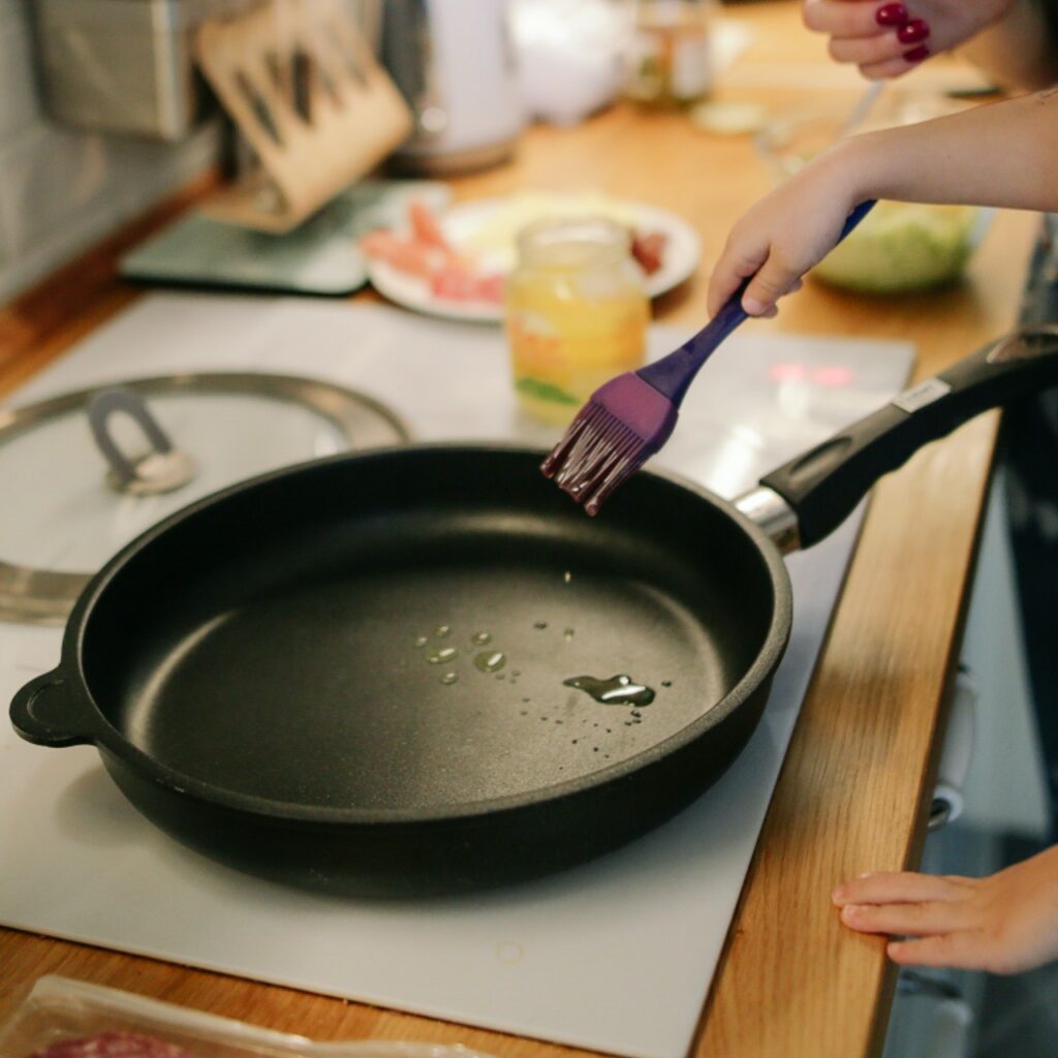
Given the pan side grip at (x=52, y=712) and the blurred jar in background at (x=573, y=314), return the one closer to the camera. Going with the pan side grip.
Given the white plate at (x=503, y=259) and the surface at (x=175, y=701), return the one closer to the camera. Going with the surface at (x=175, y=701).
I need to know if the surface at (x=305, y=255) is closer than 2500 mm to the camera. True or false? True
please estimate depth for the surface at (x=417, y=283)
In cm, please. The camera is 142.3 cm from the surface at (x=417, y=283).
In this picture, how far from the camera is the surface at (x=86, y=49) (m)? Looks like 1.385 m.
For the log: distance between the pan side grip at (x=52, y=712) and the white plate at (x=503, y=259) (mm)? 665 mm or so.
